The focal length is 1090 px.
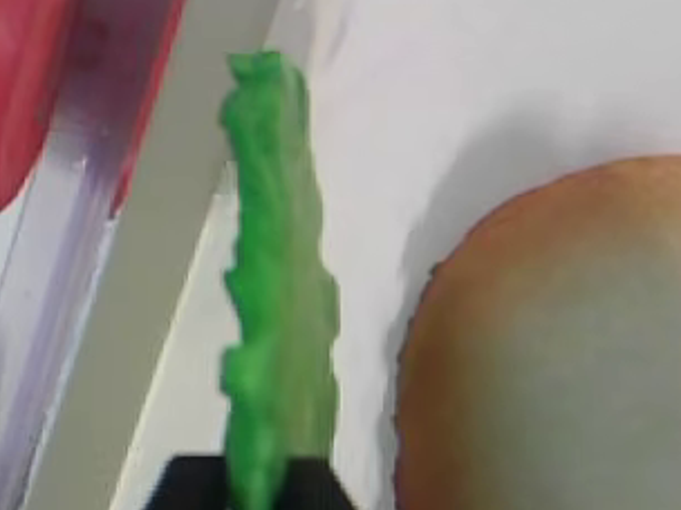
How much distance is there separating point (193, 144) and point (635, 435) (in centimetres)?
11.4

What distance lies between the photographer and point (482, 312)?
20.8cm

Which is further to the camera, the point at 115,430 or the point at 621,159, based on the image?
the point at 115,430

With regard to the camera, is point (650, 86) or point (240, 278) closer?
point (240, 278)

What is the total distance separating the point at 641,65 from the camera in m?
0.21

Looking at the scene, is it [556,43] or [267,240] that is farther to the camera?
[556,43]

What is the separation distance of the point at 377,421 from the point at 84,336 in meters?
0.07

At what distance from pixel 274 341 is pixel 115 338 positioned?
14.1cm

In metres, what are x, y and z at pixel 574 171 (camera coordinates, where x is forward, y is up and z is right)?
(0.218, 0.016, 0.045)

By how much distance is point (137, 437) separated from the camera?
263 mm

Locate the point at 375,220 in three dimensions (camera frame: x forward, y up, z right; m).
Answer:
(0.237, 0.007, 0.007)

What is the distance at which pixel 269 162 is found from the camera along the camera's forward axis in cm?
12.9

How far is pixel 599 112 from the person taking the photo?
0.22 metres

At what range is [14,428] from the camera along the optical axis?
0.28 meters

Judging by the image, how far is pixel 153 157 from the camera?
24.2 centimetres

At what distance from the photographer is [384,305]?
23.5 centimetres

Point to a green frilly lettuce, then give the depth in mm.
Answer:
[276, 316], 120 mm

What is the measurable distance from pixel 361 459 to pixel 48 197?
0.10 m
